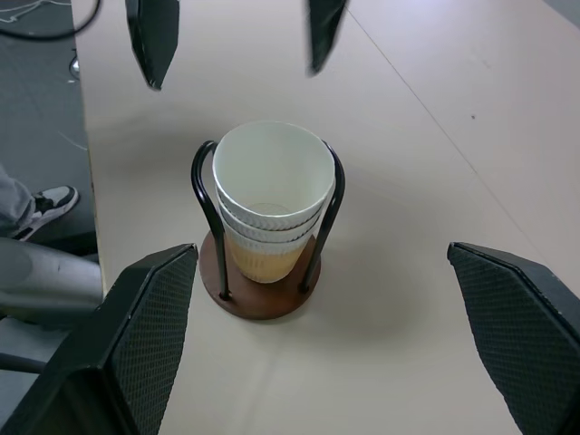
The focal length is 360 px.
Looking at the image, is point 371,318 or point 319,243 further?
point 371,318

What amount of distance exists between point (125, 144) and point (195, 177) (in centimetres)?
20.3

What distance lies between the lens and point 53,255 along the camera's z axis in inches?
18.57

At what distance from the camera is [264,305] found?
0.29 m

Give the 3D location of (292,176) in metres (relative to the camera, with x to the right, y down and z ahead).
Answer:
(0.004, -0.027, 0.234)

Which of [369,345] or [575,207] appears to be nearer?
[369,345]

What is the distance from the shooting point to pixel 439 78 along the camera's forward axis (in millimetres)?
491

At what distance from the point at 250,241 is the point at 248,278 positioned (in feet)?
0.28

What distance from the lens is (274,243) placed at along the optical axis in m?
0.22

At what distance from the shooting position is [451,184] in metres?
0.39

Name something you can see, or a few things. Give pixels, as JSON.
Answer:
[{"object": "wire cup holder", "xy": [263, 285]}, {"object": "paper cups", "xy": [272, 194]}]

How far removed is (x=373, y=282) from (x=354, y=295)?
23 mm

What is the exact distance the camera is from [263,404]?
25.9 centimetres

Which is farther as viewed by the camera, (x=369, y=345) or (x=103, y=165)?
(x=103, y=165)

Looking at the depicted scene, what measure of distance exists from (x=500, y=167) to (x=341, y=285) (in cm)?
25.8

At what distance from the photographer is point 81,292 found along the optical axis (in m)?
0.47

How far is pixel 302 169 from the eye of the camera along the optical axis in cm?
22.6

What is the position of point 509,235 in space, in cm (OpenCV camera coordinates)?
(23.2, 1.8, 36.7)
